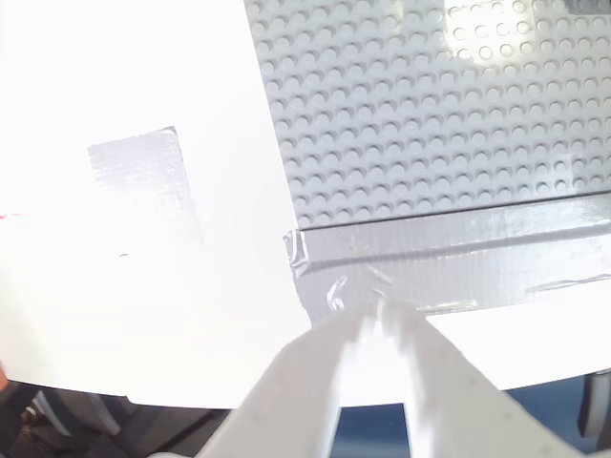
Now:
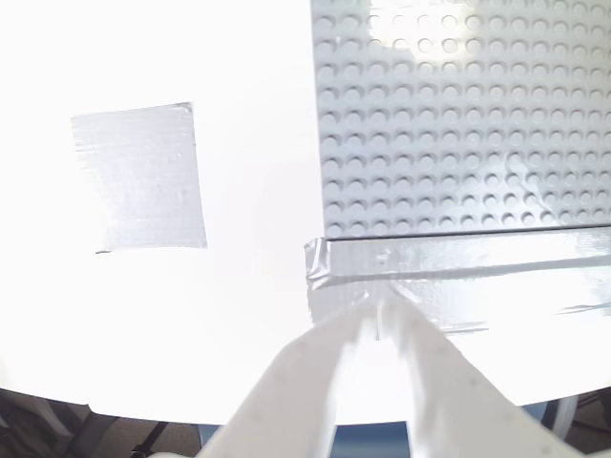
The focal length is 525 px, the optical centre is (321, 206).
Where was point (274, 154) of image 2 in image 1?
[244, 159]
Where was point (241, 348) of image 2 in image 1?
[246, 335]
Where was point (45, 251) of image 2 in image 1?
[79, 260]
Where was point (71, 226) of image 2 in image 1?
[97, 236]
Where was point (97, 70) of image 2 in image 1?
[100, 105]
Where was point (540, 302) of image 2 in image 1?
[517, 279]
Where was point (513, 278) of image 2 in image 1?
[482, 255]
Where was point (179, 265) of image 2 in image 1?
[185, 262]
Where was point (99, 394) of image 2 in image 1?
[137, 386]
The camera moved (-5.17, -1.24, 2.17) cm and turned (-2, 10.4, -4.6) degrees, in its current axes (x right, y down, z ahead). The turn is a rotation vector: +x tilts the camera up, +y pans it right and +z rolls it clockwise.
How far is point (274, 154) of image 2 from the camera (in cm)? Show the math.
Match in image 1: (244, 159)
Lens distortion: small
Corrected for the turn = (244, 159) rotated by (2, -10.4, 4.6) degrees = (147, 128)
Parallax in x = 147 − 274 = -127 px
Pixels from centre = 147 − 321 = -174 px
Depth = (focal length × move right − pixels from centre × move ahead) ÷ parallax = (525 × (-5.17) − (-174) × 2.17) ÷ (-127) = (-2714.25 − (-377.58)) ÷ (-127) = -2336.67 ÷ (-127) = 18.4 cm
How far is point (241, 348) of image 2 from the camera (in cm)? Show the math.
Match in image 1: (246, 335)
Lens distortion: too large to triangulate
Depth ≈ 22.1 cm
